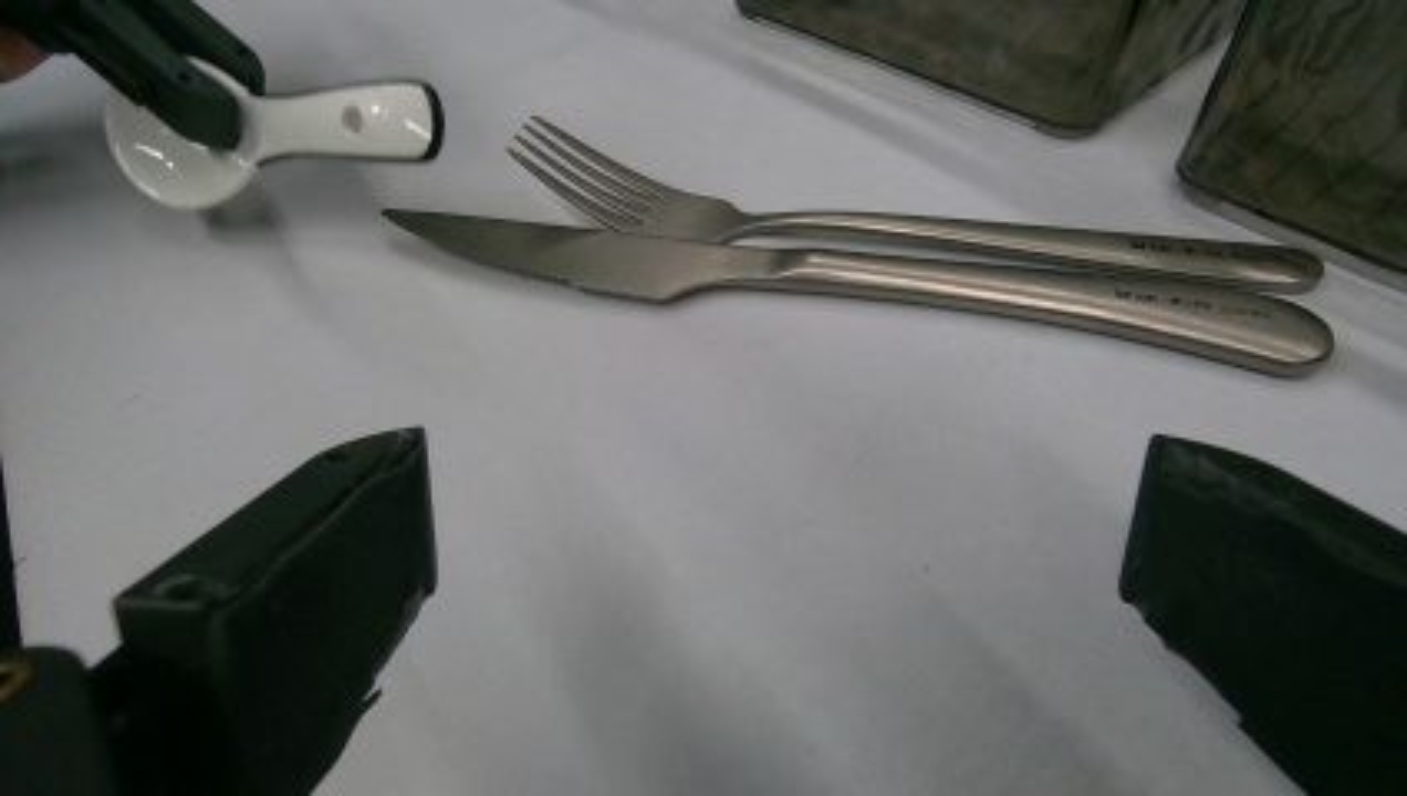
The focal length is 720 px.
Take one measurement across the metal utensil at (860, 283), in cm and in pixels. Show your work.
Physical span ≈ 21.8 cm
Endpoints: (410, 231), (1333, 339)
Span in pixels = √((1333 − 410)² + (339 − 231)²) = 929 px
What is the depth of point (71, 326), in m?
0.212
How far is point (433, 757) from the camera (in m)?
0.118
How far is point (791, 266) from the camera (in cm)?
17.2
